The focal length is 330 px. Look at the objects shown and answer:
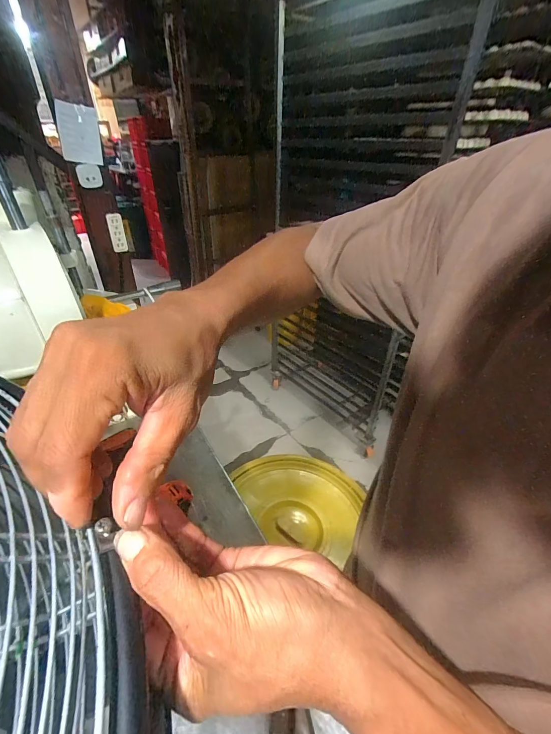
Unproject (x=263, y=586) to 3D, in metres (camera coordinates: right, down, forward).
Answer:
(-0.006, 0.104, 0.151)

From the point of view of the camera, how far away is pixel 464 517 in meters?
0.205

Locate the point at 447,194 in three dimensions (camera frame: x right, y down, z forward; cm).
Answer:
(11.7, -11.7, 23.4)

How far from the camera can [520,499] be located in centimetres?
17.5

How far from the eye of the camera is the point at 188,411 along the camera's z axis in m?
0.169

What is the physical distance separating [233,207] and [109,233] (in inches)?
42.42

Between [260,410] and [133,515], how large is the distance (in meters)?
1.704

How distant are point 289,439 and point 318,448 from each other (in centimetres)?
15.6

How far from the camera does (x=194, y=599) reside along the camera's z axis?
0.139m

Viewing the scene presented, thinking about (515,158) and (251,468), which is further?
(251,468)

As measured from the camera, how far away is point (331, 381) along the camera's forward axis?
1.870 m

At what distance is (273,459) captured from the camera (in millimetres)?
954

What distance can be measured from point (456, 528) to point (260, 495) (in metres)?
0.724

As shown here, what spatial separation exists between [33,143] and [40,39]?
1.006ft

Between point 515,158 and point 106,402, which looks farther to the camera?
point 515,158

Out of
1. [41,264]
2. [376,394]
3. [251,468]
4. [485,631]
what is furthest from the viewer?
[376,394]

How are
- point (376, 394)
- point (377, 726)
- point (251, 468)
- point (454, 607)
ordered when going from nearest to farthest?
1. point (377, 726)
2. point (454, 607)
3. point (251, 468)
4. point (376, 394)

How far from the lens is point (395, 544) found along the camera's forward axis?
24.8 cm

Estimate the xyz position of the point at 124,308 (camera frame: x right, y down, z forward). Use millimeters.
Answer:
(-387, -148, 822)

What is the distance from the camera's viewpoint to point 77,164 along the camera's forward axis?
34.13 inches

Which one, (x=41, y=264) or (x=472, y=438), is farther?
(x=41, y=264)

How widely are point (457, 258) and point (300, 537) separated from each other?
2.478ft

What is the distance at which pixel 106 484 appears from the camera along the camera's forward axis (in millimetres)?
175
